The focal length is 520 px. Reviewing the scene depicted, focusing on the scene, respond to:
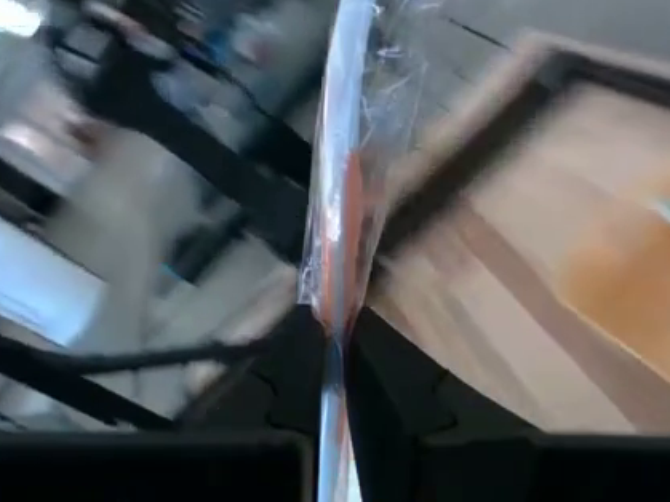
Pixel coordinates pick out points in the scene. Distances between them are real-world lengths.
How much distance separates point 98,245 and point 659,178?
424.2 cm

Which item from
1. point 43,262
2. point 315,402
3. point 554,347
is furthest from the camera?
point 43,262

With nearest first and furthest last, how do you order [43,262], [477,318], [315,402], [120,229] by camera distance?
[315,402] < [477,318] < [43,262] < [120,229]

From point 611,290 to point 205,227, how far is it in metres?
0.787

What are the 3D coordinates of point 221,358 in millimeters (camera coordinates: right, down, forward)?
(-155, 147, 696)

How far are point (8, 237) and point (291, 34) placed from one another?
11.090ft

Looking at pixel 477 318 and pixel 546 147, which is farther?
pixel 546 147

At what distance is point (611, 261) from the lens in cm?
40.4

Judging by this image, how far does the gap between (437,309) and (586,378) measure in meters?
0.175

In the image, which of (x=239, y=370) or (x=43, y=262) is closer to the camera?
(x=239, y=370)

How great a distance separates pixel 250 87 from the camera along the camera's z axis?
108.2 cm

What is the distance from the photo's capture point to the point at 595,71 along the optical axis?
0.593m

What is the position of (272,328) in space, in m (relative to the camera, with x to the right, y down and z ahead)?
(-0.092, 0.112, 0.751)

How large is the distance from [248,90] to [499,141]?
0.600m

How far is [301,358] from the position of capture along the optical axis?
7.8cm

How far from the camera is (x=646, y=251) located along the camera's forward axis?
40.4cm

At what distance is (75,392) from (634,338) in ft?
2.062

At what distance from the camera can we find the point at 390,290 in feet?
2.110

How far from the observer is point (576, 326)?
0.458 metres

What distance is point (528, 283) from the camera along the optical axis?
515mm

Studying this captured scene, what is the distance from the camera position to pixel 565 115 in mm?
609

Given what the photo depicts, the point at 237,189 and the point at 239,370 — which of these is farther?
the point at 239,370

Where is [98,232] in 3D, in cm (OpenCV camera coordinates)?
(-194.1, -14.9, 406.5)
